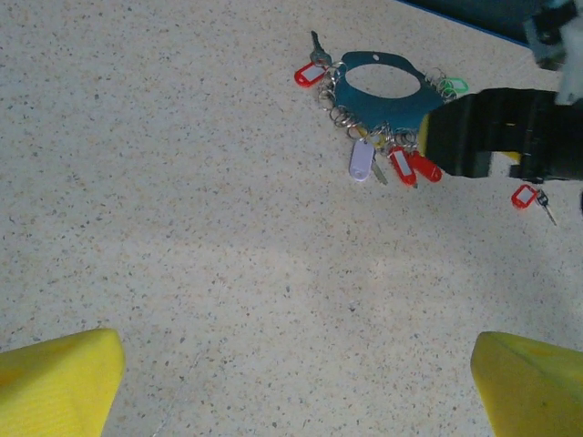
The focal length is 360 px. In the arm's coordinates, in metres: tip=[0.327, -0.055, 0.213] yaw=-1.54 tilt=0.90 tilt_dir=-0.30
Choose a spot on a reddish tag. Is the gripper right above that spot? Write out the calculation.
Reddish tag: at (311, 73)
Spot straight below the gripper: (197, 349)
Gap right in the picture ≈ 0.094 m
Gap up in the picture ≈ 0.288 m
Picture right, in the arm's axes = (cos(yaw), sin(yaw)) = (cos(-1.54), sin(-1.54)) = (0.031, -1.000)
Picture up, in the arm's axes = (-sin(yaw), cos(yaw)) = (1.000, 0.031)
Move = gap right × picture right + gap up × picture up = 0.094 × (0.031, -1.000) + 0.288 × (1.000, 0.031) = (0.291, -0.085) m
New position = tip + move = (0.327, -0.055) + (0.291, -0.085) = (0.618, -0.140) m
Length of the move = √(0.291² + (-0.085)²) = 0.303 m
Lined up (within 0.02 m)? 0.303 ≥ 0.02, so no
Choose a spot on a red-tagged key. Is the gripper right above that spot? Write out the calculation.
Red-tagged key: at (397, 157)
Spot straight below the gripper: (197, 349)
Gap right in the picture ≈ 0.198 m
Gap up in the picture ≈ 0.204 m
Picture right, in the arm's axes = (cos(yaw), sin(yaw)) = (cos(-1.54), sin(-1.54)) = (0.031, -1.000)
Picture up, in the arm's axes = (-sin(yaw), cos(yaw)) = (1.000, 0.031)
Move = gap right × picture right + gap up × picture up = 0.198 × (0.031, -1.000) + 0.204 × (1.000, 0.031) = (0.210, -0.192) m
New position = tip + move = (0.327, -0.055) + (0.210, -0.192) = (0.537, -0.247) m
Length of the move = √(0.210² + (-0.192)²) = 0.285 m
Lined up (within 0.02 m)? 0.285 ≥ 0.02, so no
